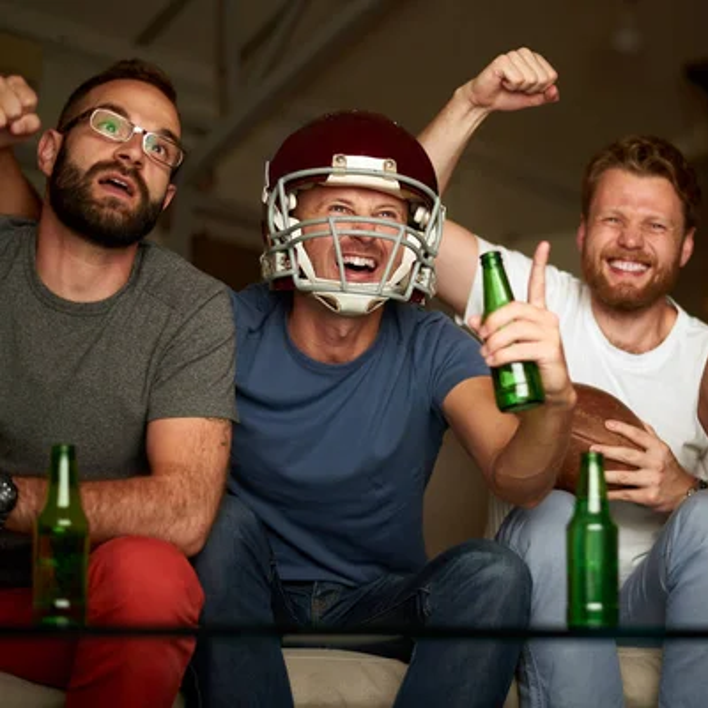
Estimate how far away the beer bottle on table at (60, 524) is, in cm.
164.9
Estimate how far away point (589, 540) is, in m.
1.652
